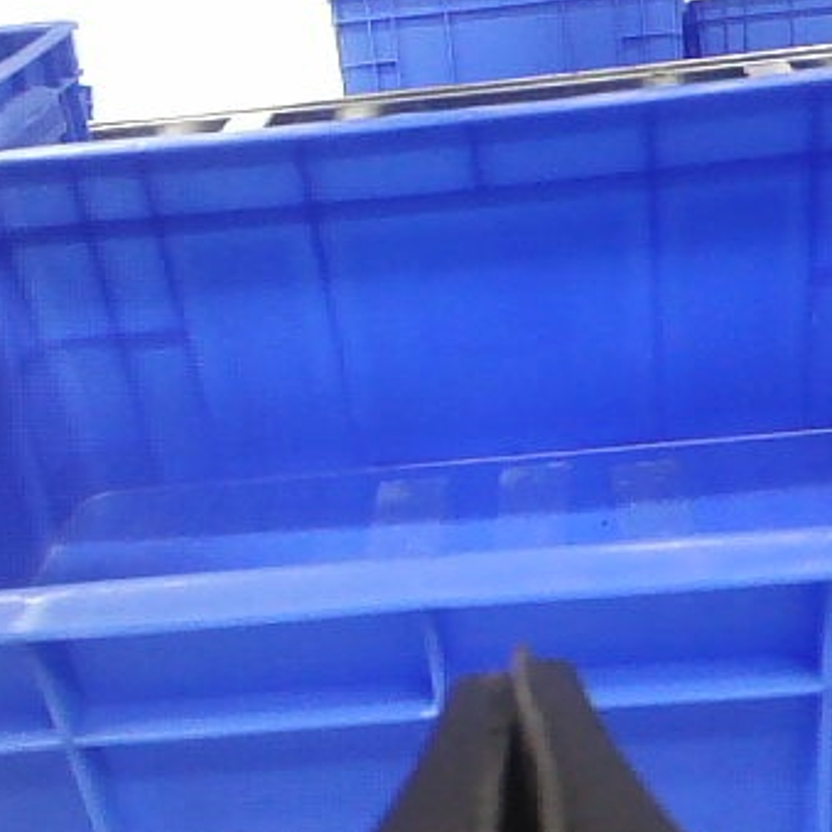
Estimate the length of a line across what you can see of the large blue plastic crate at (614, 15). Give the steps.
Real size ≈ 39.6 cm
Edges: (338, 46), (680, 9)
Size in pixels = √((680 − 338)² + (46 − 9)²) = 344 px
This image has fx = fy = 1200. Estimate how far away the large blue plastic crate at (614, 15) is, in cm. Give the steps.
Distance = focal length × real size / size in pixels = 1200 × 39.6 / 344 = 138.1 cm
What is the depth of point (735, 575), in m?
0.195
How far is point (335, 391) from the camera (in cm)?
52.1
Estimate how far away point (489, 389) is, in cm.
51.9
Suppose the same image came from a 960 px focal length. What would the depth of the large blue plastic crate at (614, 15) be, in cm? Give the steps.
Distance = focal length × real size / size in pixels = 960 × 39.6 / 344 = 110.5 cm
